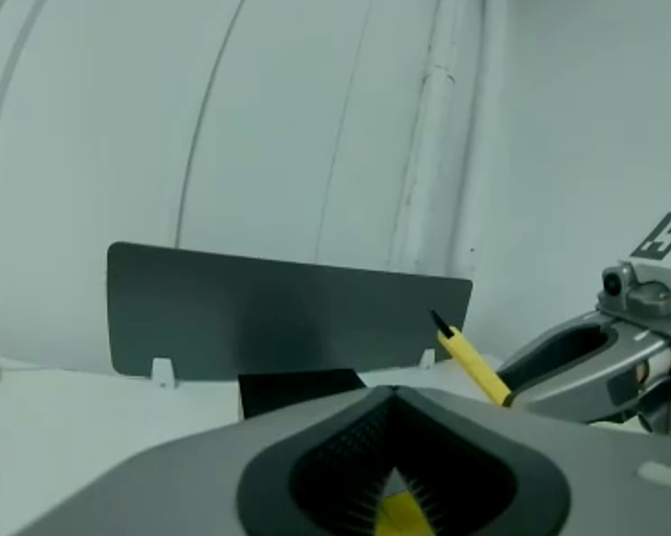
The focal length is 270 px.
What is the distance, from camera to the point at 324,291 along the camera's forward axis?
0.541m

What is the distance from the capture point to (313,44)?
1.786 feet

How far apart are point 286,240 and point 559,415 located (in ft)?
1.907

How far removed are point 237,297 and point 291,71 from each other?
1.639ft

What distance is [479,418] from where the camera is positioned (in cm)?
6.9

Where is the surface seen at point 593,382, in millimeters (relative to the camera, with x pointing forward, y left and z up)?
(102, -134, -66)

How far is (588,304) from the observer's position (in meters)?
0.558

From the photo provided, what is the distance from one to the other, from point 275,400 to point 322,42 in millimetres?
749

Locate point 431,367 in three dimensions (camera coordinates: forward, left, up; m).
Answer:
(0.693, -0.253, -0.277)

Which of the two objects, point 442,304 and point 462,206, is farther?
point 462,206

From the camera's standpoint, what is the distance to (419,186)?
62.4 cm

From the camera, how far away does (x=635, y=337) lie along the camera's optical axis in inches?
4.02

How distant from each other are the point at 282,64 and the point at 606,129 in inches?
36.32

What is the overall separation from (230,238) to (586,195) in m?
0.956

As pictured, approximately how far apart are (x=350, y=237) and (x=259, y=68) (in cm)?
44.5

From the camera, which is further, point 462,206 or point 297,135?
point 462,206

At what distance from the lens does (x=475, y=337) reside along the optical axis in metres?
0.868

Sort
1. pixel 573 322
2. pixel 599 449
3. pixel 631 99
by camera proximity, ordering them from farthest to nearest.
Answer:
pixel 631 99, pixel 573 322, pixel 599 449

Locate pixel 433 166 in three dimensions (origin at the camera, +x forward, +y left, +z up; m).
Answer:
(0.614, -0.235, 0.252)

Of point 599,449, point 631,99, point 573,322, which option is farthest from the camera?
point 631,99

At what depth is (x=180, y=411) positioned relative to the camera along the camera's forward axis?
16.24 inches

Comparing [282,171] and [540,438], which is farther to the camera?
[282,171]

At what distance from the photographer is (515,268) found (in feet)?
2.520
